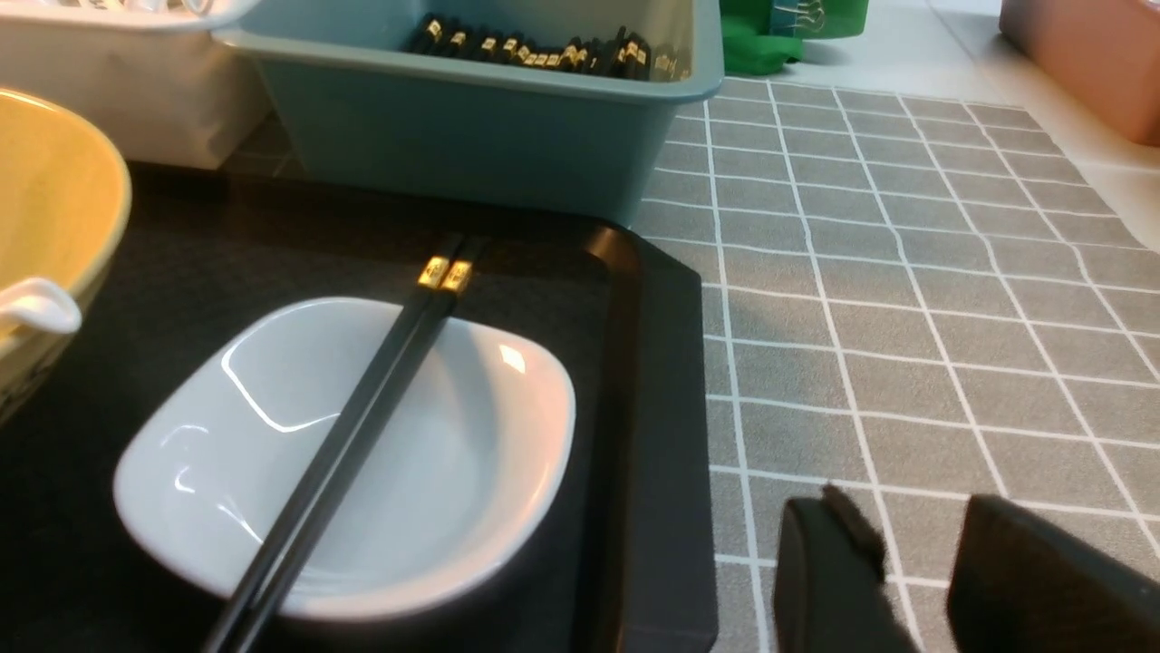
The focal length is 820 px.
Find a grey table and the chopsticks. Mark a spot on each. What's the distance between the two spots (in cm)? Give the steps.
Grey table: at (906, 300), depth ≈ 39.5 cm
Chopsticks: at (362, 426), depth ≈ 26.5 cm
Gap across the image ≈ 22.9 cm
Depth gap = 39.5 - 26.5 = 13.0 cm
Straight-line distance = sqrt(gap across the image^2 + depth gap^2) = sqrt(22.9^2 + 13.0^2) = 26.3 cm
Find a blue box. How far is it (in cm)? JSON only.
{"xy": [490, 127], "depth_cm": 36.4}
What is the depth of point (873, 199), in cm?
47.1
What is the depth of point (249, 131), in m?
0.442
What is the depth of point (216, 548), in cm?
23.0
